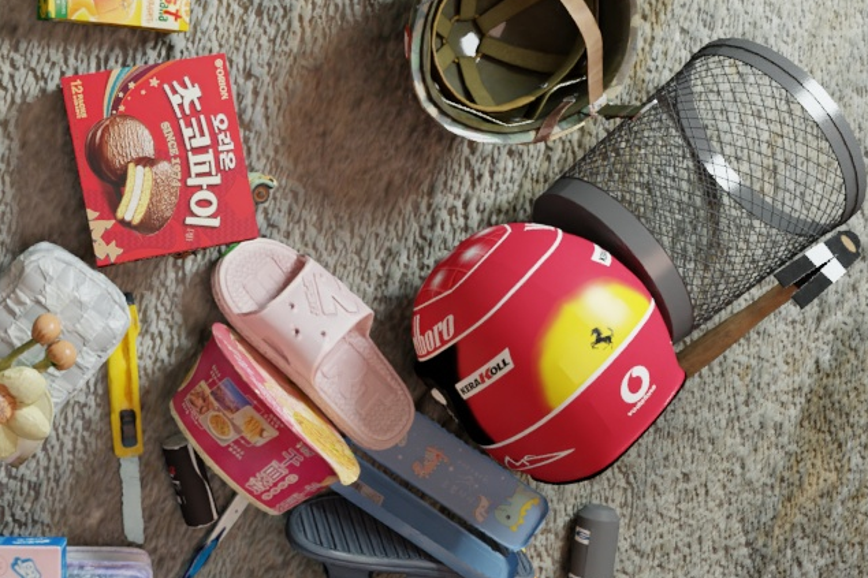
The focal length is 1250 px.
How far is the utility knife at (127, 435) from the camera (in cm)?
109.8
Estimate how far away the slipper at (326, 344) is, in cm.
111.4
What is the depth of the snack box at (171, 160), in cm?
102.6
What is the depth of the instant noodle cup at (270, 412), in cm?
107.4
